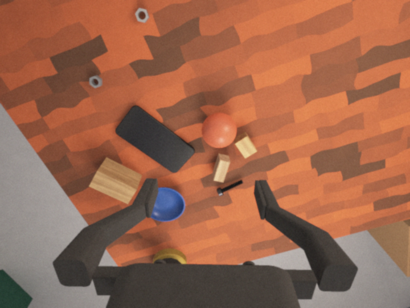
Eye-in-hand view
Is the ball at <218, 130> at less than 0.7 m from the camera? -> Yes
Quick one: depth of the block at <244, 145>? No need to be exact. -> Approximately 0.50 m
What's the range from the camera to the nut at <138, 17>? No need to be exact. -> Approximately 0.41 m
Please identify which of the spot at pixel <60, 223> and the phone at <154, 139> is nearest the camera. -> The phone at <154, 139>
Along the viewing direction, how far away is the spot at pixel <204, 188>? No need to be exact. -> Approximately 0.58 m
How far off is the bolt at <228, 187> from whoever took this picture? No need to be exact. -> Approximately 0.56 m
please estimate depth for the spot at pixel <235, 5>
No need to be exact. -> Approximately 0.42 m
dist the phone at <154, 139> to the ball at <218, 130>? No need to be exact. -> Approximately 0.14 m
